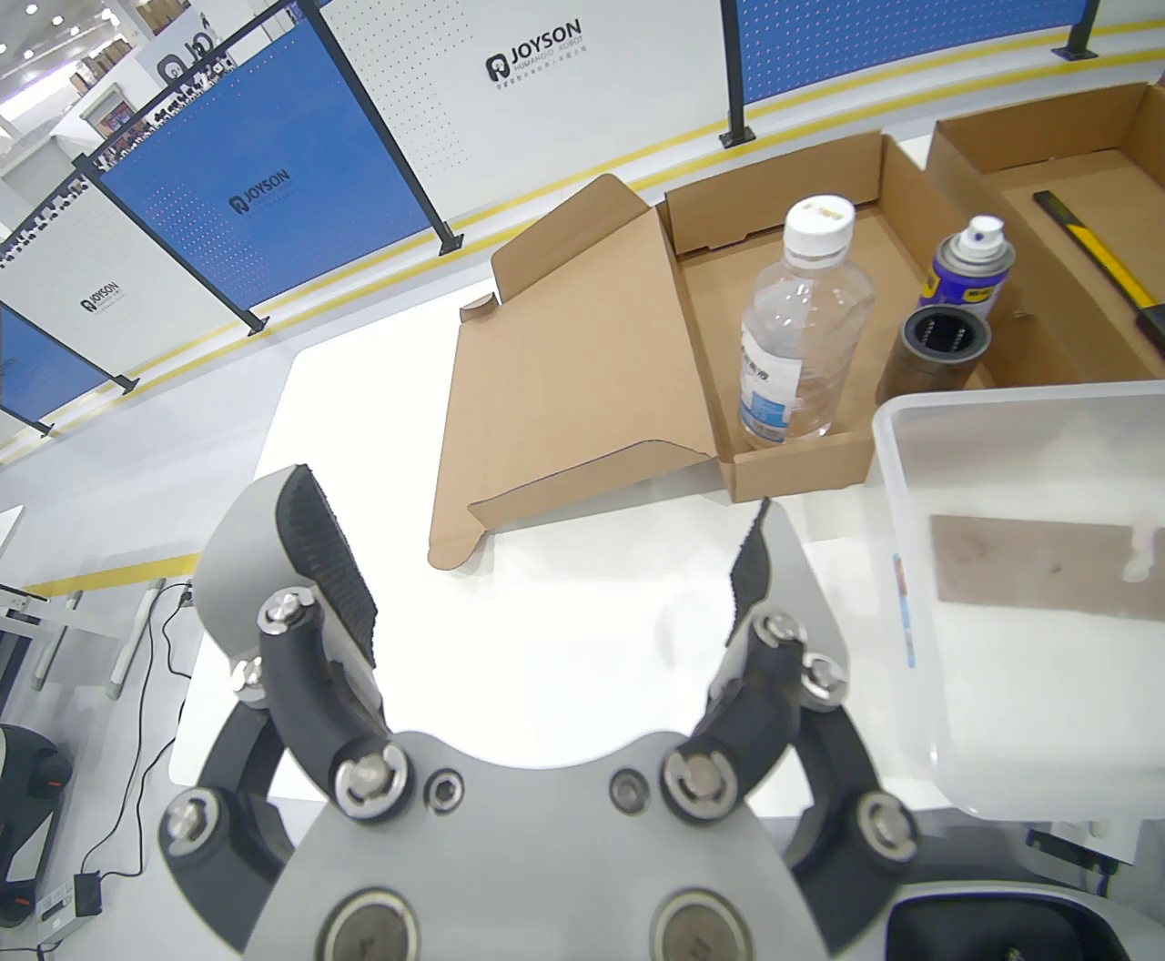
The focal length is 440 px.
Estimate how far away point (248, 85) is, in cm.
171.1
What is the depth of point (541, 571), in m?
0.369
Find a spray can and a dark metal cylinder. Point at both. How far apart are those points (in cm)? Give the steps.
Spray can: pixel (972, 261), depth ~ 25.0 cm
Dark metal cylinder: pixel (940, 345), depth ~ 27.4 cm
Offset across the image ~ 4.6 cm
Depth offset = 27.4 - 25.0 = 2.4 cm
Straight-line distance = sqrt(offset across the image**2 + depth offset**2) = sqrt(4.6**2 + 2.4**2) = 5.2 cm
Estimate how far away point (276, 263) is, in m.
2.458
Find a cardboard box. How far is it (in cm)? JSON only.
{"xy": [601, 379], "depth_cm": 38.1}
